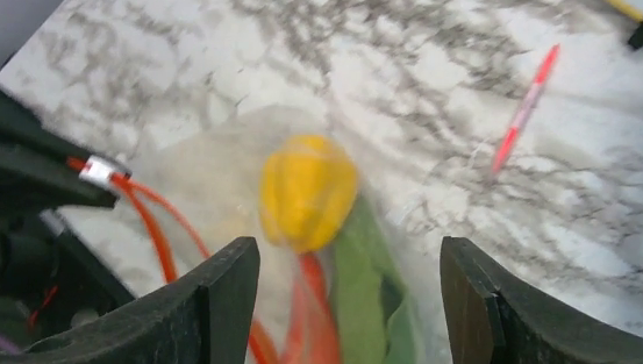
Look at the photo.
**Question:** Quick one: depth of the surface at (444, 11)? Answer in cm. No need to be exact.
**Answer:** Approx. 50 cm

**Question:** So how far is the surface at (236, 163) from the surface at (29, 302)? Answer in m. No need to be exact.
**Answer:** Approx. 0.25 m

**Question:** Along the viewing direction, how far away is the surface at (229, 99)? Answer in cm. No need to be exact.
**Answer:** Approx. 54 cm

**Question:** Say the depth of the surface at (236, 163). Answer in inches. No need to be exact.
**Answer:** Approx. 20 in

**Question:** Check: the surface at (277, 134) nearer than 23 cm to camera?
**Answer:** No

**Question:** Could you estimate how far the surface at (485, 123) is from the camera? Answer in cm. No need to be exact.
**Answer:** Approx. 45 cm

